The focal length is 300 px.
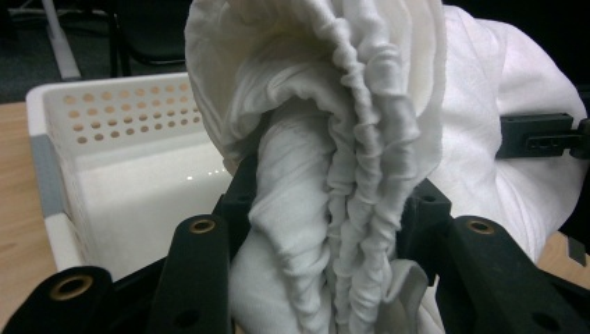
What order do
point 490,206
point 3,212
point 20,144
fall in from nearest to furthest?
1. point 490,206
2. point 3,212
3. point 20,144

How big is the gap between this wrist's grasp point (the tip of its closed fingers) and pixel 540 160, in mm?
140

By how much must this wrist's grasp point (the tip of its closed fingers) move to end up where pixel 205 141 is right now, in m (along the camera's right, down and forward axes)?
(-0.121, -0.040, 0.262)

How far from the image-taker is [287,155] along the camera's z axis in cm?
7.6

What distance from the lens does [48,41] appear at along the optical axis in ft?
4.949

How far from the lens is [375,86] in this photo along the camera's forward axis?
0.060 m

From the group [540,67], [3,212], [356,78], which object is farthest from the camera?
[3,212]

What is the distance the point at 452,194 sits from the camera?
107 millimetres

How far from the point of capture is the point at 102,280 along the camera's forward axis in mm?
58

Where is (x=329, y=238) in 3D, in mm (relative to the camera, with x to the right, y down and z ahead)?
(8, 18, 75)

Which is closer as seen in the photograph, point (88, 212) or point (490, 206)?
point (490, 206)

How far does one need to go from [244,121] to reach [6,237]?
0.280m

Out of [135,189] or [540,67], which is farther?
[135,189]

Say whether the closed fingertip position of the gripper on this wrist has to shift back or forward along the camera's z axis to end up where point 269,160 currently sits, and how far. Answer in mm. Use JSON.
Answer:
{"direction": "back", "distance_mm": 36}

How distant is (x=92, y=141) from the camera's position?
1.013 feet

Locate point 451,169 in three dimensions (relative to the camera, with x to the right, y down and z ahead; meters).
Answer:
(0.058, 0.001, 0.111)

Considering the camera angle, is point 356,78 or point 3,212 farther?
point 3,212

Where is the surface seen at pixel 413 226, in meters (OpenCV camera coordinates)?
(0.029, 0.014, 0.074)

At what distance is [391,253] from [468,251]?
20 millimetres

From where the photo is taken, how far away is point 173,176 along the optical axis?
328 mm

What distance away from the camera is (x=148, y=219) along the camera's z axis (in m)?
0.286

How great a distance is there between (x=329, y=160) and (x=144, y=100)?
300 mm

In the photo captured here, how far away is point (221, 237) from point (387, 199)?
3.8 cm

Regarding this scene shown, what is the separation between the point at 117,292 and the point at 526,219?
184 millimetres

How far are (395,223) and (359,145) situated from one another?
0.019 m

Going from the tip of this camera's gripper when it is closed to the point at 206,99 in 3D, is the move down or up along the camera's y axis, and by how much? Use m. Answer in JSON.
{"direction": "up", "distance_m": 0.030}

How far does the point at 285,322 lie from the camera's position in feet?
0.229
